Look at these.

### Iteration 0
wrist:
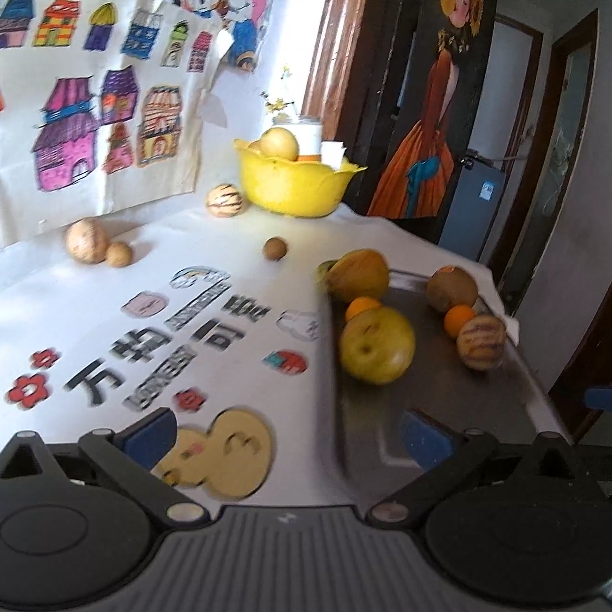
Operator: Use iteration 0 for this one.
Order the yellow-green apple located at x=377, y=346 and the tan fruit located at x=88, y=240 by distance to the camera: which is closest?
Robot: I'd say the yellow-green apple.

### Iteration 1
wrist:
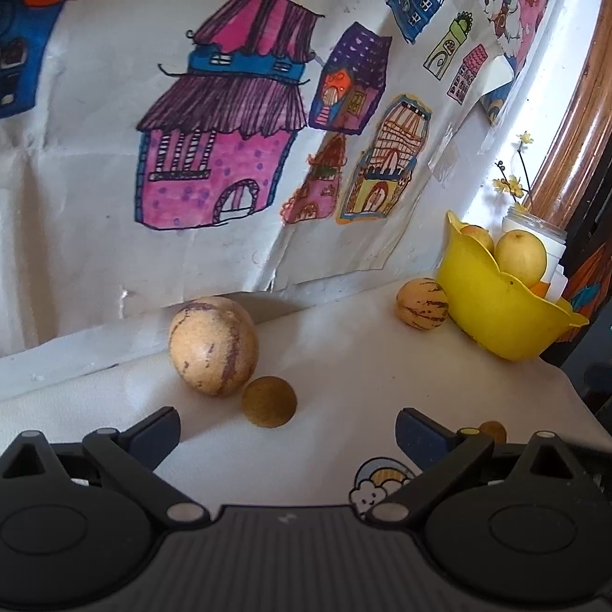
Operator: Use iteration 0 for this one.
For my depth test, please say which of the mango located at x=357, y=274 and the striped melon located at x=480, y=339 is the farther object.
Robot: The mango is the more distant one.
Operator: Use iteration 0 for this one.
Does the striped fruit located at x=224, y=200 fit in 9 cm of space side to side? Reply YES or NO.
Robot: YES
